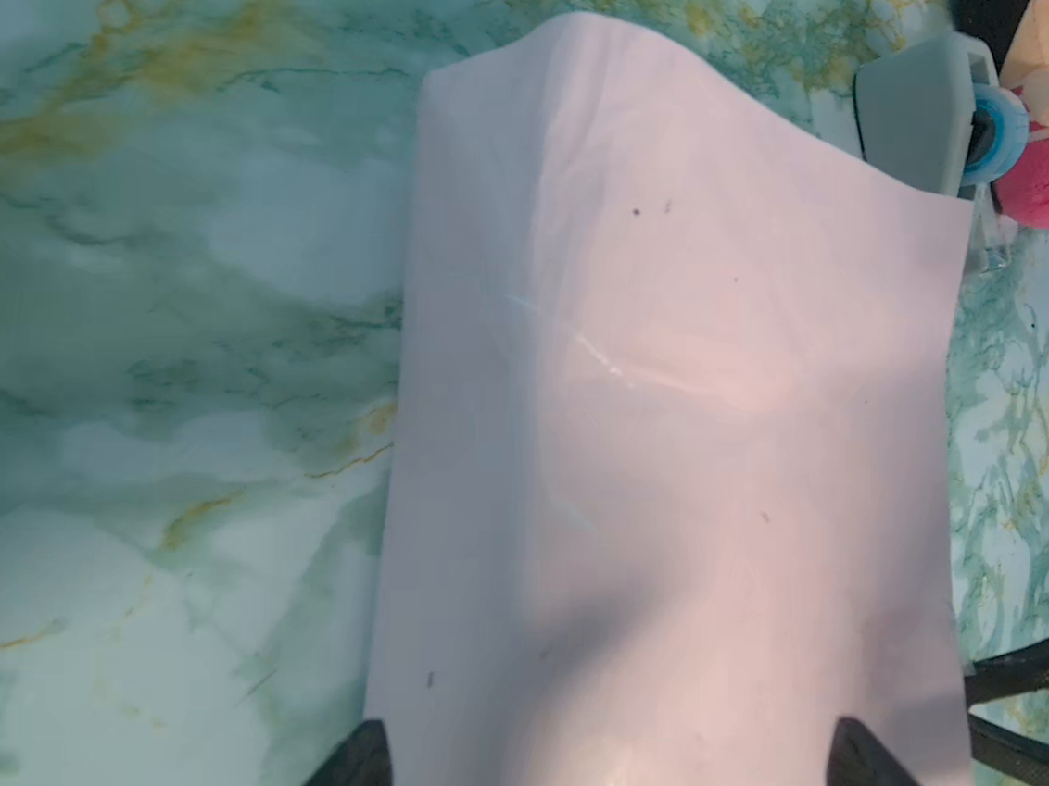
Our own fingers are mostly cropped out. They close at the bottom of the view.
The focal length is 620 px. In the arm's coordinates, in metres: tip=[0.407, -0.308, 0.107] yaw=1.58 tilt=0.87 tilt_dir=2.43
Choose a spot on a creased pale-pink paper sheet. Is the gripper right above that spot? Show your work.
Creased pale-pink paper sheet: at (670, 559)
Spot straight below the gripper: (547, 726)
Gap right in the picture ≈ 0.026 m
Gap up in the picture ≈ 0.025 m
Picture right, in the arm's axes = (cos(yaw), sin(yaw)) = (cos(1.58), sin(1.58)) = (-0.009, 1.000)
Picture up, in the arm's axes = (-sin(yaw), cos(yaw)) = (-1.000, -0.009)
Move = gap right × picture right + gap up × picture up = 0.026 × (-0.009, 1.000) + 0.025 × (-1.000, -0.009) = (-0.025, 0.026) m
New position = tip + move = (0.407, -0.308) + (-0.025, 0.026) = (0.382, -0.282) m
Distance to move = √((-0.025)² + 0.026²) = 0.036 m
Lined up (within 0.02 m)? 0.036 ≥ 0.02, so no
